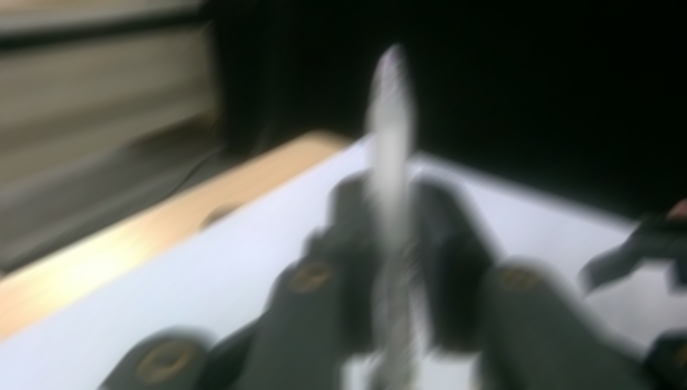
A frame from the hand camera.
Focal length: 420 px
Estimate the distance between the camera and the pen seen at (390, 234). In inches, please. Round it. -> 4 in.
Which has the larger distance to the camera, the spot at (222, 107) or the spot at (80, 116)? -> The spot at (222, 107) lies farther out.
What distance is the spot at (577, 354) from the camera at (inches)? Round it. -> Roughly 2 in from the viewpoint.
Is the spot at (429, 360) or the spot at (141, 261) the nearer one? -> The nearer one is the spot at (429, 360).
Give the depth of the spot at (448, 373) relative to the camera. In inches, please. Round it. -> 12 in or so.
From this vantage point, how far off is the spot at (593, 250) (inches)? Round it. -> Depth: 17 in.
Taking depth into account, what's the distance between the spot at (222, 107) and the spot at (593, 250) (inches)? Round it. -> That's roughly 56 in.
